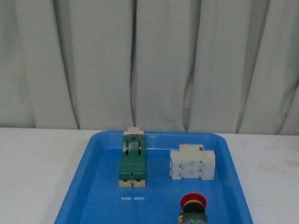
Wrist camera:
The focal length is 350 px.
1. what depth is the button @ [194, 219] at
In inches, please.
18.3 in
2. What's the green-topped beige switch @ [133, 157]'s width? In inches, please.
1.7 in
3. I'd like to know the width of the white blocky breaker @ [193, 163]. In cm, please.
7.6 cm
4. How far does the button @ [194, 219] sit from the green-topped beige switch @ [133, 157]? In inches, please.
7.3 in
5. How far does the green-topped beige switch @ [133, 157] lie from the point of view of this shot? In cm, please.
60.1 cm
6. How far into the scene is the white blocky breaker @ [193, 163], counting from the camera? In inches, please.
23.1 in
